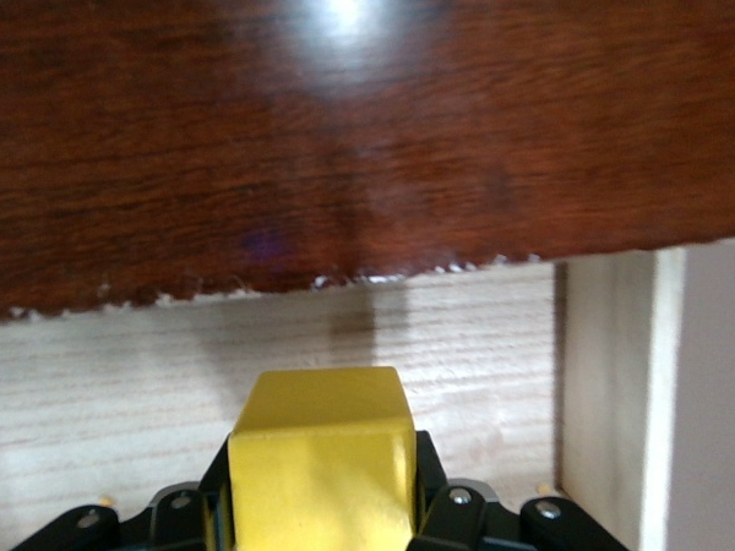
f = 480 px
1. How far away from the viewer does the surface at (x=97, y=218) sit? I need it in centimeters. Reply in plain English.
The surface at (x=97, y=218) appears at a camera distance of 9.0 centimeters.
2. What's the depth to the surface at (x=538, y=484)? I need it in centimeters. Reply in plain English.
Relative to the camera, the surface at (x=538, y=484) sits at a depth of 21.4 centimeters.
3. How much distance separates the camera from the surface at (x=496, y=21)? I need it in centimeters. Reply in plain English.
The picture puts the surface at (x=496, y=21) at a depth of 9.5 centimeters.
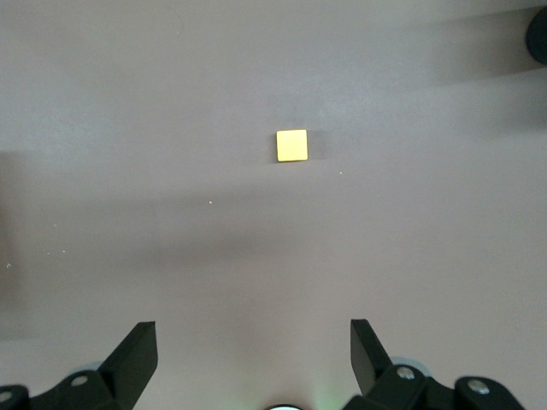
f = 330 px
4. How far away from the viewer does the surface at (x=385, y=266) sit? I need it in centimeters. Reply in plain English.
The surface at (x=385, y=266) appears at a camera distance of 63.1 centimeters.
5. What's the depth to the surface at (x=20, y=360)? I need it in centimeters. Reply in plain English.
Relative to the camera, the surface at (x=20, y=360) sits at a depth of 71.0 centimeters.
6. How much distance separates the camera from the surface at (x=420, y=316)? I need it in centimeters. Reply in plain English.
The picture puts the surface at (x=420, y=316) at a depth of 64.9 centimeters.
